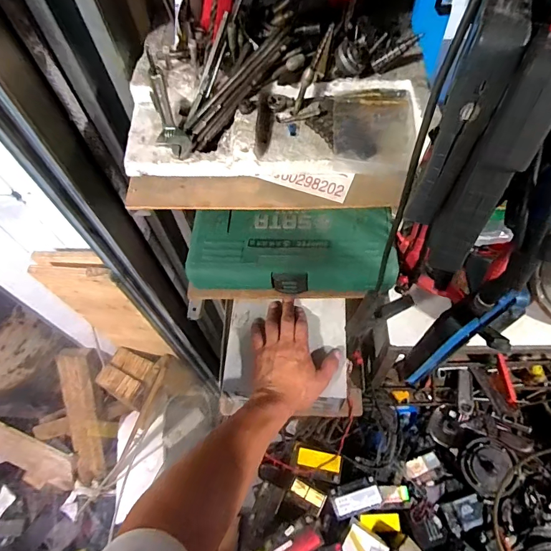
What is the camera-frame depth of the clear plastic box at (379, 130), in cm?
35.2
